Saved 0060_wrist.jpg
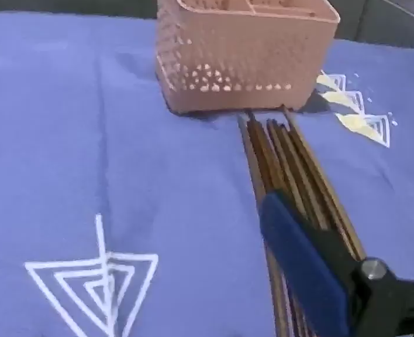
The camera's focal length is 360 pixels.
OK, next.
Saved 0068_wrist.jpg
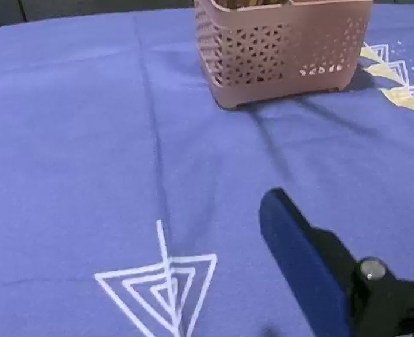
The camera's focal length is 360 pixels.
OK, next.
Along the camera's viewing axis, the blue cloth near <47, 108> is thirty-three centimetres out.
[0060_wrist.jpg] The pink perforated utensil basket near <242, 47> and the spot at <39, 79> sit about twenty centimetres from each other.
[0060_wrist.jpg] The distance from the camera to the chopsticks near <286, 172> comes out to thirty centimetres.
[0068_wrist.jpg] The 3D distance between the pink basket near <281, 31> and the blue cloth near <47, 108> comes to twenty-four centimetres.
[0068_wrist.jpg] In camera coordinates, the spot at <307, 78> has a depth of thirty-three centimetres.
